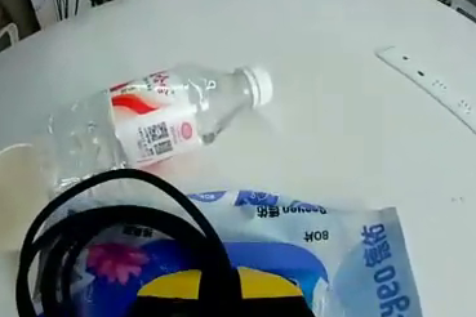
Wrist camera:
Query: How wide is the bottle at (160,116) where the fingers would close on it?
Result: ~5.4 cm
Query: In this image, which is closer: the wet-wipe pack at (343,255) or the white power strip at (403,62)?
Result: the wet-wipe pack
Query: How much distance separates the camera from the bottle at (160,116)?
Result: ~16.1 cm
